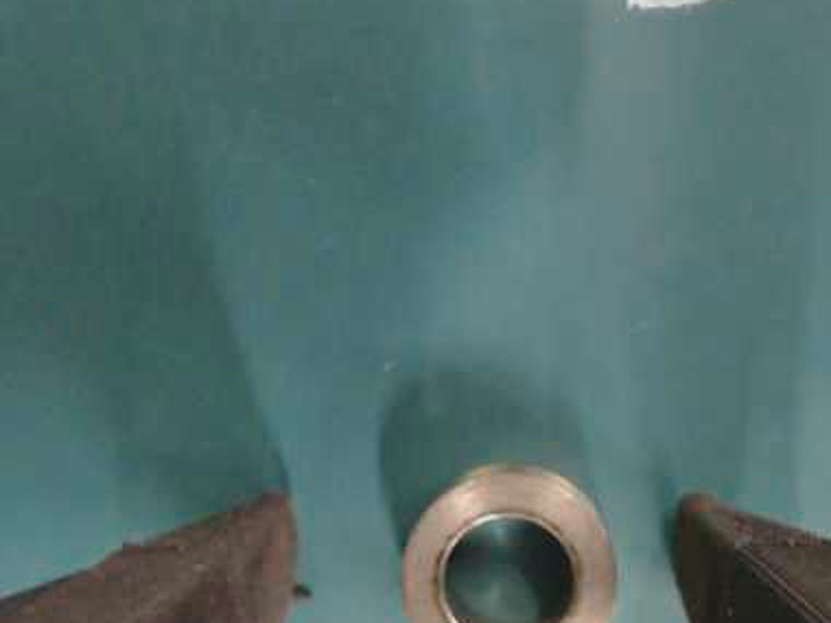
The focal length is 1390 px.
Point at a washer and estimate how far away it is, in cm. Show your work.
Location: (510, 576)
Edges: (403, 577), (615, 577)
Size in pixels = 615 - 403 = 212 px
True size ~ 2.3 cm
Distance = focal length * true size / size in pixels = 1390 * 2.3 / 212 = 15.1 cm
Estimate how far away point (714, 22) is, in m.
0.154
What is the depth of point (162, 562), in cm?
13.3
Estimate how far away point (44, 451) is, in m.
0.160
